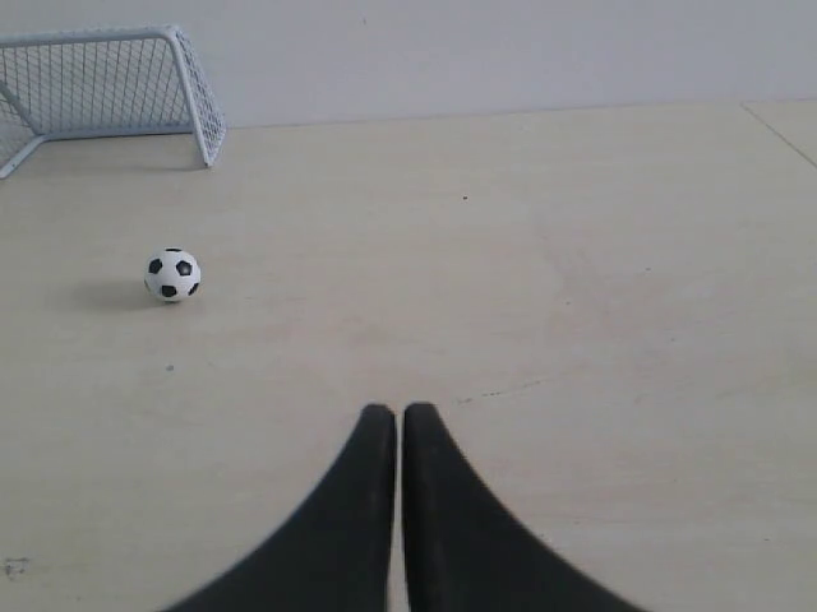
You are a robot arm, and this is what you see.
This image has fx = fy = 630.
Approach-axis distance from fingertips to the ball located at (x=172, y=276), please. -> Approximately 28.6 centimeters
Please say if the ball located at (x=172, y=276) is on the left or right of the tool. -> Left
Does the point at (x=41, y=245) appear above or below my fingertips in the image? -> Above
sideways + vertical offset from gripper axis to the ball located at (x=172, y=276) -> Left by 14.8 centimeters, then down by 6.9 centimeters
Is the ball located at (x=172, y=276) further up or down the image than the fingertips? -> Up
